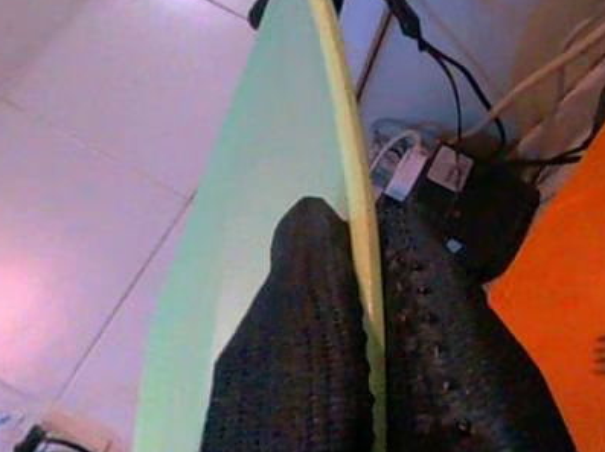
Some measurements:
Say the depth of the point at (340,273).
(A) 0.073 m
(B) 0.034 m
A
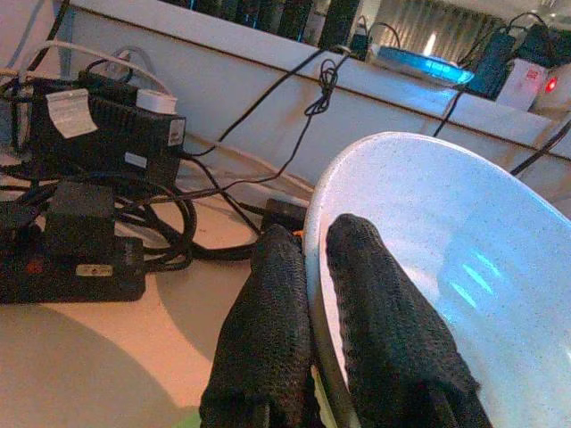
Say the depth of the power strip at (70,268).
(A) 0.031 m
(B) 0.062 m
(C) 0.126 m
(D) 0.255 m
D
